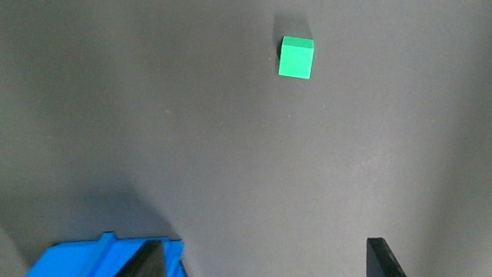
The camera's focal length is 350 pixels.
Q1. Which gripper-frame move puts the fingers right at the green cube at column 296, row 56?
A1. right: 1.9 cm, then up: 12.4 cm, then forward: 23.0 cm

